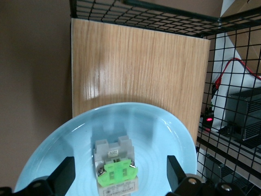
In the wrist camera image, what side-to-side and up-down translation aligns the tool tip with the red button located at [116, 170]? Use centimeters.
left: 0.4 centimetres and down: 0.1 centimetres
